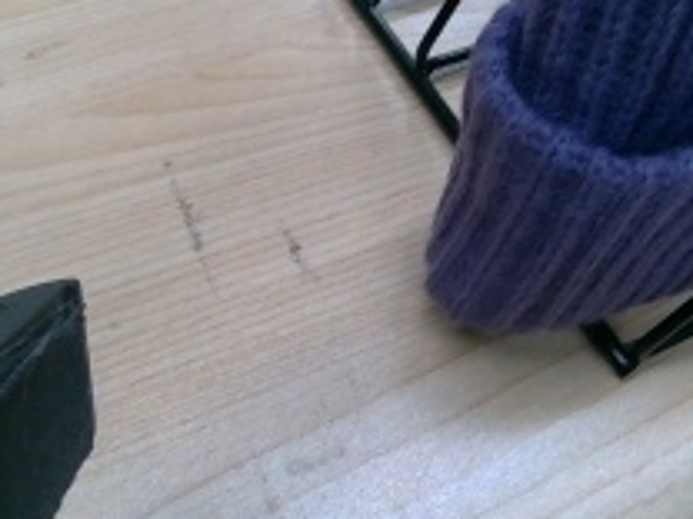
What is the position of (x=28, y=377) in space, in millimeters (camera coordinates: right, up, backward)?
(-35, -13, -77)

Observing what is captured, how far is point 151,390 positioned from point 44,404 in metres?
0.076

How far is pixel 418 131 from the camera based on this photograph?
0.635 feet

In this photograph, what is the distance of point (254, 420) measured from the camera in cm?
15.3

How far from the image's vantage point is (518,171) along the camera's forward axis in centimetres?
11.8

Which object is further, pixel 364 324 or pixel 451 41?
pixel 451 41

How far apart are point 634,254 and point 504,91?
3.9 cm

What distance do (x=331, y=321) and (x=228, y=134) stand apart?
0.200 feet

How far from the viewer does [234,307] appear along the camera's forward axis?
166 mm

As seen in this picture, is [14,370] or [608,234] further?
[608,234]

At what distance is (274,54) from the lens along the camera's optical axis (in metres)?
0.207

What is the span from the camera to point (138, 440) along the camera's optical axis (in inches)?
5.91

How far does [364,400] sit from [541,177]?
0.065m

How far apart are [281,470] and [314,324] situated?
0.111ft

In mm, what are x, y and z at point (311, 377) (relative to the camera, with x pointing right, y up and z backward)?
(-8, -26, -158)

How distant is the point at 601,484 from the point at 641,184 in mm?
67

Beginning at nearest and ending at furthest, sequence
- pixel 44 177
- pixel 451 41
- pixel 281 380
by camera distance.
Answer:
pixel 281 380
pixel 44 177
pixel 451 41

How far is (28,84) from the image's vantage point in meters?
0.199

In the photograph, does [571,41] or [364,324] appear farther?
[364,324]

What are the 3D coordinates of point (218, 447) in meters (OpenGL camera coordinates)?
(-0.027, -0.039, -0.150)

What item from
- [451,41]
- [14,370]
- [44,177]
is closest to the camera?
[14,370]

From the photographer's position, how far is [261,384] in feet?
0.515

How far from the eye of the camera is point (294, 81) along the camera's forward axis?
20.2 centimetres
